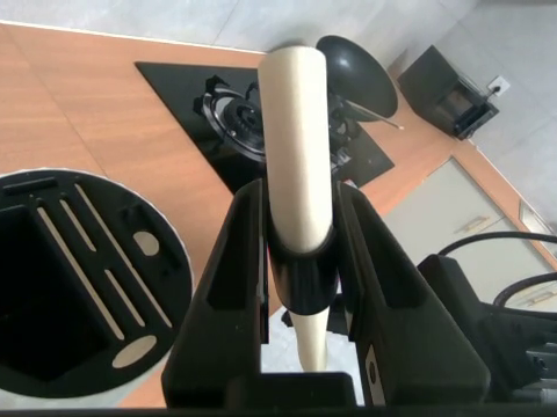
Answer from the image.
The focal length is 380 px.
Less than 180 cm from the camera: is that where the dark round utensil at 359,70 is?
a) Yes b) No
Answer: a
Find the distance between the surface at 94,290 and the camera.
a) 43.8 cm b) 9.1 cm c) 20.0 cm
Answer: c
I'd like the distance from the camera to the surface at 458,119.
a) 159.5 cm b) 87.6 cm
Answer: a
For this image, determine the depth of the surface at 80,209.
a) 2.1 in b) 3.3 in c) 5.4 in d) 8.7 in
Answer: d
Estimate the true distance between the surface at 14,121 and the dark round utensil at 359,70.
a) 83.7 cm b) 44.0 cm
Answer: a
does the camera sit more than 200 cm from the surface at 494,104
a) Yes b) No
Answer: b
